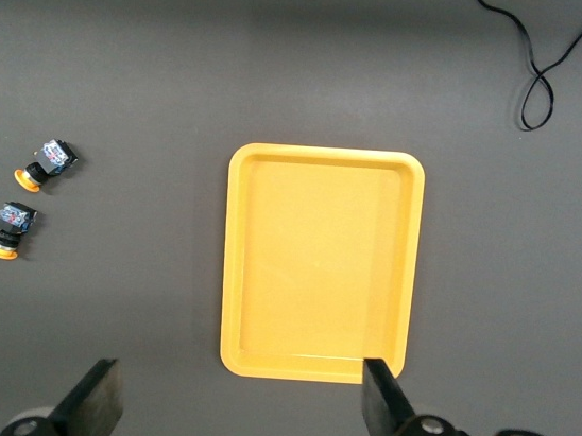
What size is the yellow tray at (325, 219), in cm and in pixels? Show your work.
True span ≈ 33.2 cm
Edge pixels: (312, 380), (328, 148)
Span in the image = √((328 - 312)² + (380 - 148)²) = 233 px
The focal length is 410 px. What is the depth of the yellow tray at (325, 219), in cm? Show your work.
Distance from the camera = focal length × true span / span in the image = 410 × 33.2 / 233 = 58.4 cm
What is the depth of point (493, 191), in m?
0.577
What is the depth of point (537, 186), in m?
0.574
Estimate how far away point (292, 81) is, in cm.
56.6
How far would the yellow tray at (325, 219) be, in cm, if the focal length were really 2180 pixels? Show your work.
Distance from the camera = focal length × true span / span in the image = 2180 × 33.2 / 233 = 310.6 cm
